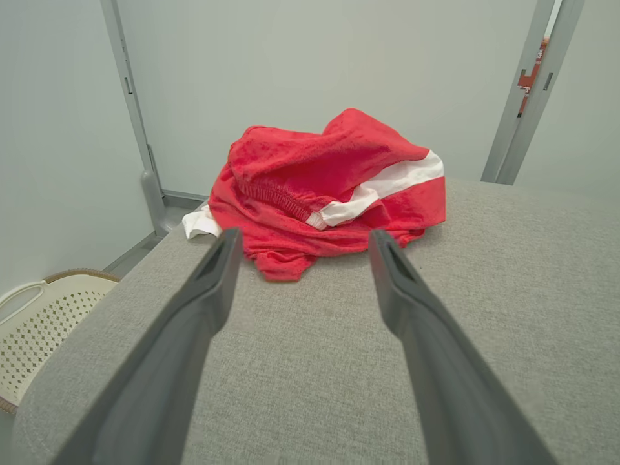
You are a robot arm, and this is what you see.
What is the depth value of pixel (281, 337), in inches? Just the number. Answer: 9.9
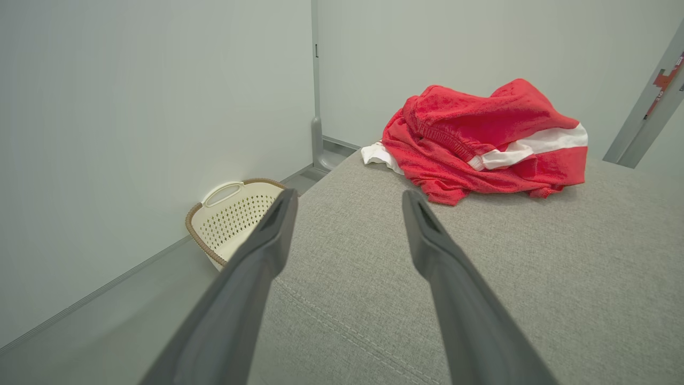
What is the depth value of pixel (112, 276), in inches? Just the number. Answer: 20.6
